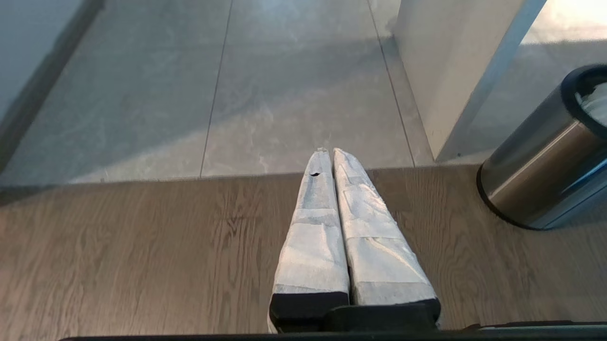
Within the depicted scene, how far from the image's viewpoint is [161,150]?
0.950 m

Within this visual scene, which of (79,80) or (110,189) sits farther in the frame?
(79,80)

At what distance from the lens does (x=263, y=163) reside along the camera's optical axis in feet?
2.994

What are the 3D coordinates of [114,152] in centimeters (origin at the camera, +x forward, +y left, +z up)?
(95.0, 57.8, 7.4)

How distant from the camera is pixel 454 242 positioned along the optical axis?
2.511ft

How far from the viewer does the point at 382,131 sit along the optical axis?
3.158 ft

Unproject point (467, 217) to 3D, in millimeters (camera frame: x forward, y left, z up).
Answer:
(798, -432, -108)

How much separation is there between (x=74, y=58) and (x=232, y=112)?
2.417 feet

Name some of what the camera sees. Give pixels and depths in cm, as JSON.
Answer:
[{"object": "steel bin", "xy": [545, 166], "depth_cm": 63.0}]

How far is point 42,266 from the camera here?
76.7 cm

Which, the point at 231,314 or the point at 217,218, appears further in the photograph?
the point at 217,218

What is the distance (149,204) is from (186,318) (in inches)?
12.90

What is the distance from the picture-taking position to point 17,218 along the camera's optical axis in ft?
2.759

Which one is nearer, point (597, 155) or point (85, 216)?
point (597, 155)

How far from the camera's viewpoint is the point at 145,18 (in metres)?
1.356

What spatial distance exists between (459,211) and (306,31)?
3.038 ft

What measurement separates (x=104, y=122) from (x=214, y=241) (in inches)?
23.74

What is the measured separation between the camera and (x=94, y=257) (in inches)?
30.50
